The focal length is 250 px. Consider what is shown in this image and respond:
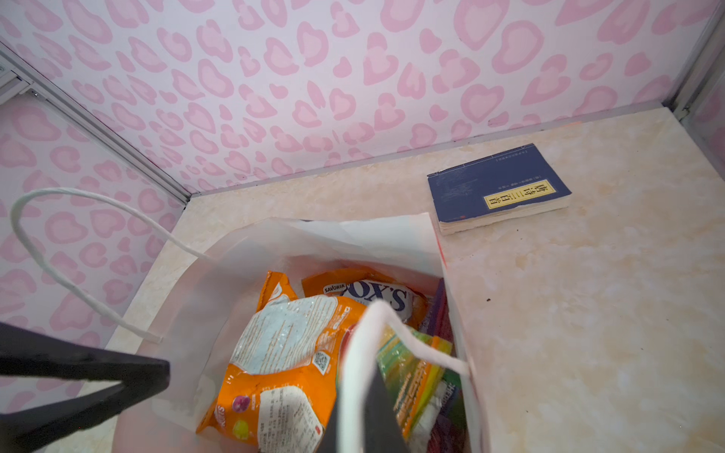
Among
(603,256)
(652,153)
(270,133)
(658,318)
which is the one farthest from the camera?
(270,133)

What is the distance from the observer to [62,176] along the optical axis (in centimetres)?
60.8

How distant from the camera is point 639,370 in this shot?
0.263m

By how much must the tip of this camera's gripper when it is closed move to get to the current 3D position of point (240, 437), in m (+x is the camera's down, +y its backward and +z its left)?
(0.074, -0.065, 0.075)

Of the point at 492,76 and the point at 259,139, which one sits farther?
the point at 259,139

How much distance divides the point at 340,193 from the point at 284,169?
0.221 metres

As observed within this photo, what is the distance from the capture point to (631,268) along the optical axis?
1.017 ft

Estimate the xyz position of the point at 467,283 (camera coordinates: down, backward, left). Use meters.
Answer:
(0.077, -0.370, -0.157)

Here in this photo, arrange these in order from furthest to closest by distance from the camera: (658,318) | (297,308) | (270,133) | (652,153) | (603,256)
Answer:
(270,133)
(652,153)
(603,256)
(658,318)
(297,308)

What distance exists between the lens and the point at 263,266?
0.228 metres

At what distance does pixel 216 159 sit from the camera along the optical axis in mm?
708

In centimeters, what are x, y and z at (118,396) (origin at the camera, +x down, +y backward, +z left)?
(6.9, -11.0, 10.5)

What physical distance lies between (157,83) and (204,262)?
22.14 inches

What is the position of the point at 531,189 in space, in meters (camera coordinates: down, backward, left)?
(-0.054, -0.390, -0.264)

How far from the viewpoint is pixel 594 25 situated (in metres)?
0.367

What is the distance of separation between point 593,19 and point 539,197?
0.809 feet

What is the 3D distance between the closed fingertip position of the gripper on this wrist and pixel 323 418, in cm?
6.4

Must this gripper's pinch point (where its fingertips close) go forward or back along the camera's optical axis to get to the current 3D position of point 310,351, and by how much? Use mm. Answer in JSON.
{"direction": "forward", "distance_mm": 62}

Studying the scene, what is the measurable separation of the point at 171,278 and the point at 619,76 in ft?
3.222

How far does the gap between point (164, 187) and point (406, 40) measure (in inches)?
31.99

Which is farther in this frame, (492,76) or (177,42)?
(177,42)

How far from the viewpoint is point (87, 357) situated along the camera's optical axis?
0.101m

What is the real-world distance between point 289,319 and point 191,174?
0.795m

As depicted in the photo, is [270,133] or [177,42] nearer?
[177,42]

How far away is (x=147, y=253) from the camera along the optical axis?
0.759 meters

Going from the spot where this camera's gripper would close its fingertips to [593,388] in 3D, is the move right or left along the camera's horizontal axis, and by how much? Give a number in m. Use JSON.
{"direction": "right", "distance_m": 0.249}

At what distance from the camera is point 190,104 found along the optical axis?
57.6cm
